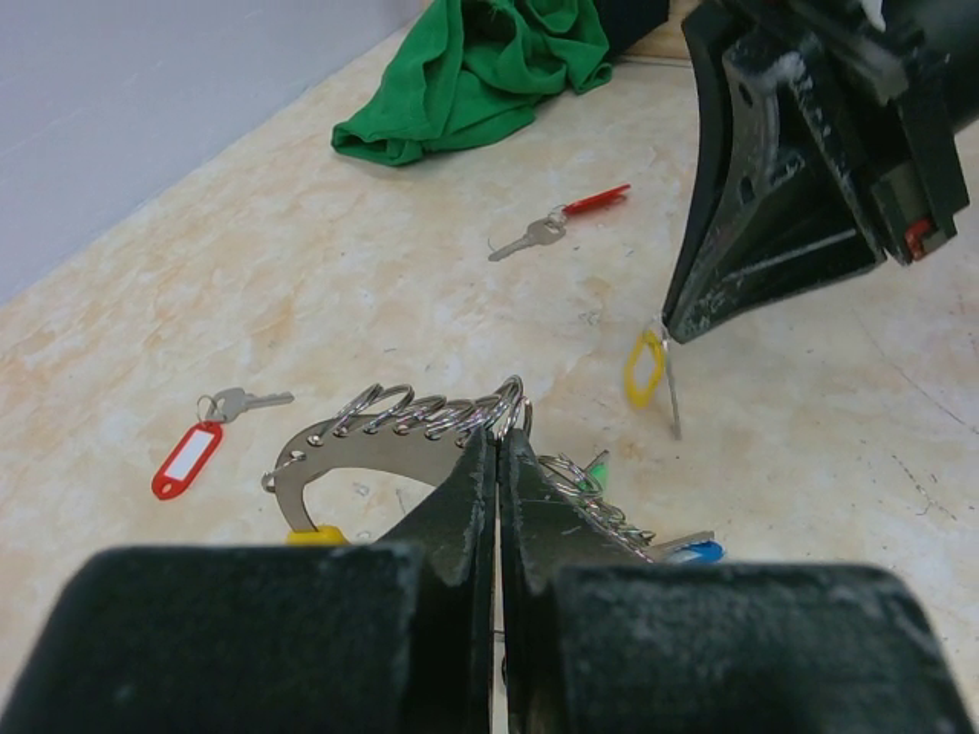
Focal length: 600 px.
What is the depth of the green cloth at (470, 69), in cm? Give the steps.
Physical size ≈ 19.4 cm
Edge pixels: (377, 92), (604, 38)
Size in pixels = √((604 − 377)² + (92 − 38)²) = 233 px
Depth = focal length × physical size ÷ size in pixels = 600 × 19.4 ÷ 233 = 50.0 cm
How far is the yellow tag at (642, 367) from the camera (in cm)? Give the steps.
Physical size ≈ 2.0 cm
Edge pixels: (627, 360), (661, 377)
Size in pixels = √((661 − 627)² + (377 − 360)²) = 38 px
Depth = focal length × physical size ÷ size in pixels = 600 × 2.0 ÷ 38 = 31.6 cm
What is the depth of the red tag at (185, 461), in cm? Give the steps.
Physical size ≈ 4.8 cm
Edge pixels: (159, 498), (213, 422)
Size in pixels = √((213 − 159)² + (498 − 422)²) = 93 px
Depth = focal length × physical size ÷ size in pixels = 600 × 4.8 ÷ 93 = 31.0 cm
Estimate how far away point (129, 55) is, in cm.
49.0
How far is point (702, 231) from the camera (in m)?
0.219
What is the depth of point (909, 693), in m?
0.030
